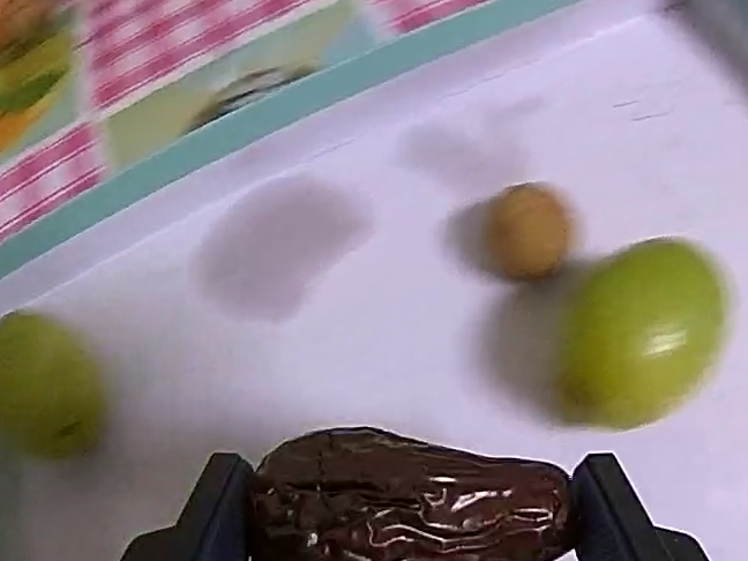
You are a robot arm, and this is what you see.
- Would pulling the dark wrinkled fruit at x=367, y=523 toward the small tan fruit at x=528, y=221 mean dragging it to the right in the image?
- Yes.
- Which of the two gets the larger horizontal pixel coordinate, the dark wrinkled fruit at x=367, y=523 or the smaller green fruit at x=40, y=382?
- The dark wrinkled fruit.
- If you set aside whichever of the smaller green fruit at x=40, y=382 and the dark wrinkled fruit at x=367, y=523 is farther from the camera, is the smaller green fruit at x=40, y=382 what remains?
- No.
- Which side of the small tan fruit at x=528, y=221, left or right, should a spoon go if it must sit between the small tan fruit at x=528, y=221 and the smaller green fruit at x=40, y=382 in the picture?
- Left.
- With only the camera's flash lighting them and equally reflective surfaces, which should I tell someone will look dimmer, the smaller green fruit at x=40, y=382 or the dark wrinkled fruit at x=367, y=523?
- The smaller green fruit.
